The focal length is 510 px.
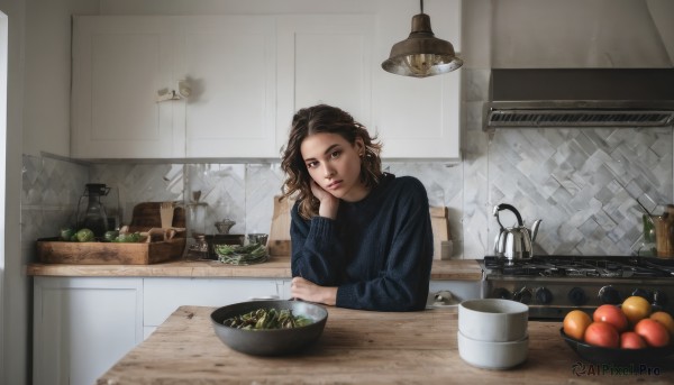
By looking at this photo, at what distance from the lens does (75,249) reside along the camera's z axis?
8.57 feet

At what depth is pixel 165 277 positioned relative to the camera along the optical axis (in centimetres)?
256

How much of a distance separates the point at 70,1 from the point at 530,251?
294 centimetres

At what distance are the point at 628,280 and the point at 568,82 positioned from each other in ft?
3.49

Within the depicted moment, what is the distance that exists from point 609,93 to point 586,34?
2.14 ft

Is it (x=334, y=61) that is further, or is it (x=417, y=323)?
(x=334, y=61)

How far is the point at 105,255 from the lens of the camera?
261 centimetres

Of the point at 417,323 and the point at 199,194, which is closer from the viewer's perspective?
the point at 417,323

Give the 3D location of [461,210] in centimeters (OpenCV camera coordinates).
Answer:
(77, 11, 314)

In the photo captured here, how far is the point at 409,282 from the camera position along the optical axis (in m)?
1.50

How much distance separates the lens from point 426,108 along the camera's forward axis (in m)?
2.82

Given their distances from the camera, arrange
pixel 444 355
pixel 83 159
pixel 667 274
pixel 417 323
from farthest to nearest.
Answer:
pixel 83 159 → pixel 667 274 → pixel 417 323 → pixel 444 355

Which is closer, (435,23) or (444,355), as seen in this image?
(444,355)

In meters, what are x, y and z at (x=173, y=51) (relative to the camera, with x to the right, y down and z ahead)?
(-0.93, -0.81, 2.89)

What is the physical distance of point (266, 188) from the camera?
3201mm

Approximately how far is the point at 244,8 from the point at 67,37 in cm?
102

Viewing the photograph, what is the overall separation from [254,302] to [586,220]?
8.31 feet

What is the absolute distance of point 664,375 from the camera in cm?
96

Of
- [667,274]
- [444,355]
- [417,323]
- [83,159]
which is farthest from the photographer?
[83,159]

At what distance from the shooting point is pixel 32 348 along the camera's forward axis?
2572 mm

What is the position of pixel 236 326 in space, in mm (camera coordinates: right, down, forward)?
(-223, 296, 1121)

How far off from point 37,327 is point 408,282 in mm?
2052

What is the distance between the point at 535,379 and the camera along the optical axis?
0.94 m
